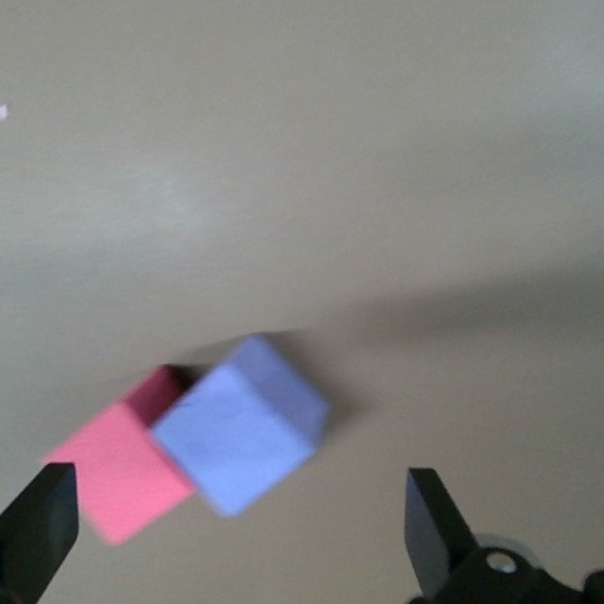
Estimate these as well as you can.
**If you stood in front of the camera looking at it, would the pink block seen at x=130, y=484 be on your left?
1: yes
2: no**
2

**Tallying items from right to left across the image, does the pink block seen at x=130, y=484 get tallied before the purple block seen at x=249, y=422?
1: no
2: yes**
1

